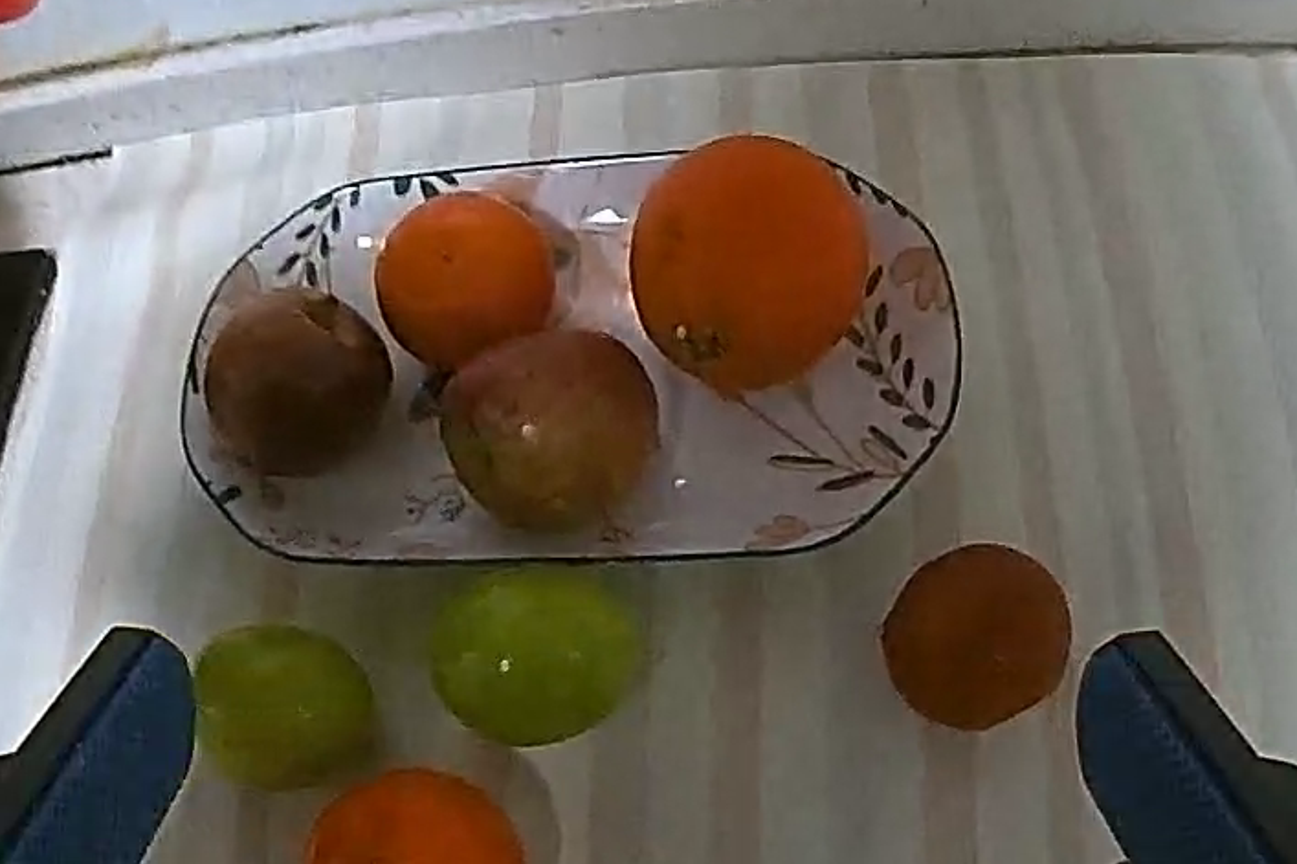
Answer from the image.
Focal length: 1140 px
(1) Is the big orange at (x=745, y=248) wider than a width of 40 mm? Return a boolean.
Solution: True
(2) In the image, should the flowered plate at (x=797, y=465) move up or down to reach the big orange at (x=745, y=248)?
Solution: up
